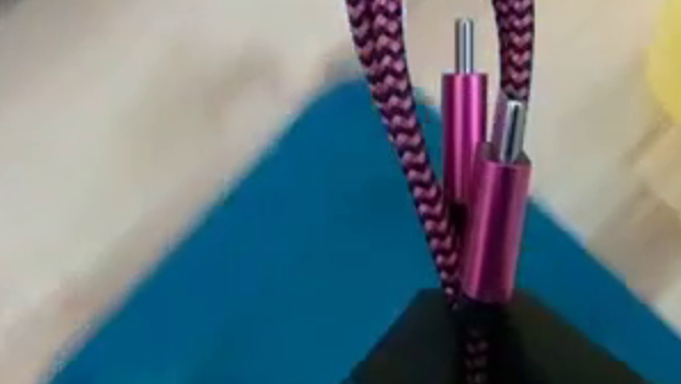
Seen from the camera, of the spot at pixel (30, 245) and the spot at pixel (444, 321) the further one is the spot at pixel (30, 245).
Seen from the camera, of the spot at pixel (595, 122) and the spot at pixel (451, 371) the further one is the spot at pixel (595, 122).
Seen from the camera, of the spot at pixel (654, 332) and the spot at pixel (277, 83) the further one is the spot at pixel (277, 83).
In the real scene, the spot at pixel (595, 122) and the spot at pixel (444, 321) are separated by 171 mm, point to point.
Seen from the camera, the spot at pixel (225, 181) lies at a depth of 250 mm.
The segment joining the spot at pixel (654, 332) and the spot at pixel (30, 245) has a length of 198 mm.
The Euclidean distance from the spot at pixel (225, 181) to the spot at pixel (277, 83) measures 37 mm.
